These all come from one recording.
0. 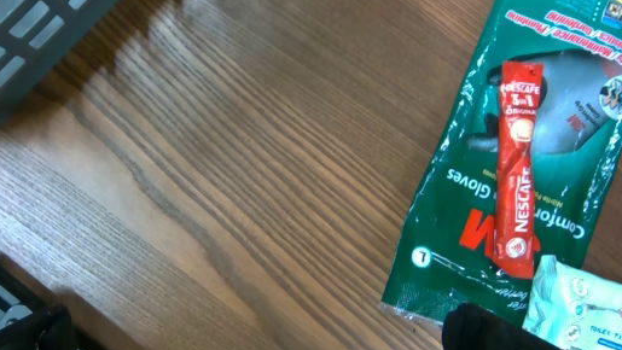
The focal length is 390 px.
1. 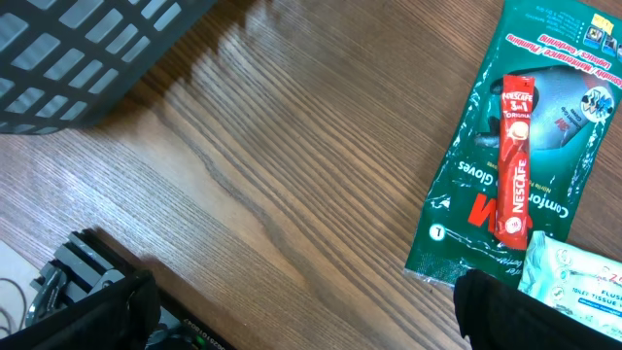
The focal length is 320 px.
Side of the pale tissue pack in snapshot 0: right.
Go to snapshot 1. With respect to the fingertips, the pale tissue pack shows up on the right side of the frame.
